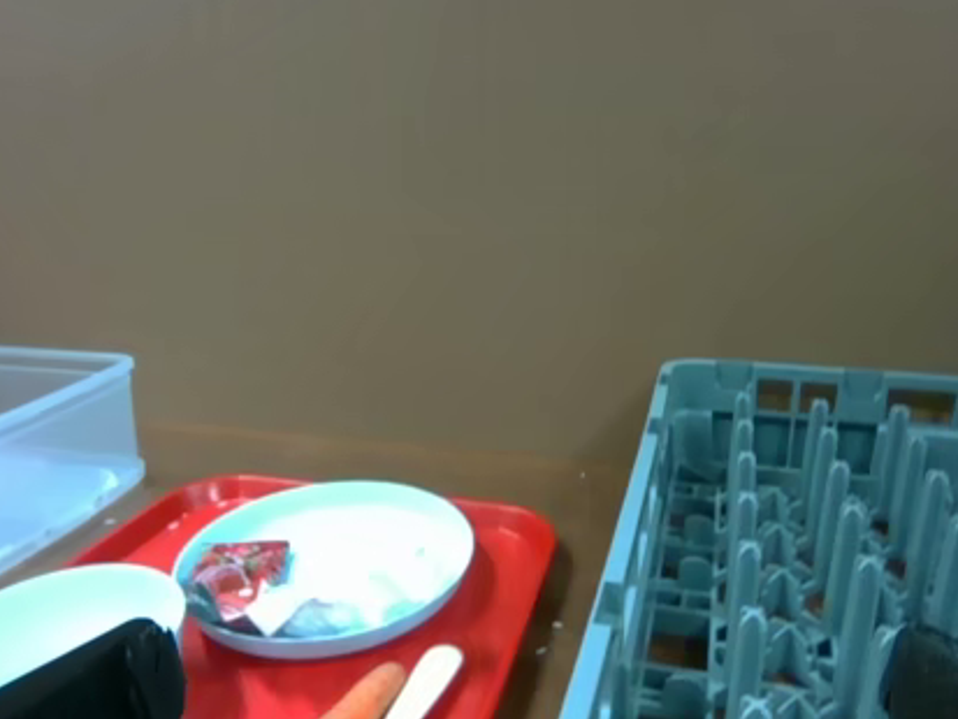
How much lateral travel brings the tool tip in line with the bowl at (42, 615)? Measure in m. Left by 0.256 metres.
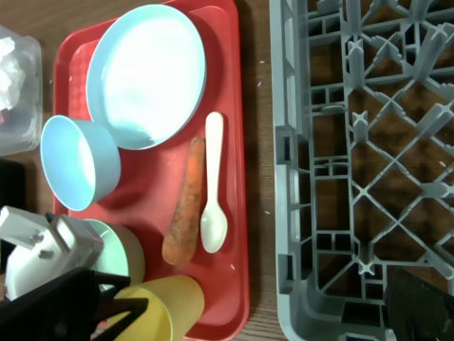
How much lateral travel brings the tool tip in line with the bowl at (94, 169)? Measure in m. Left by 0.167 metres.
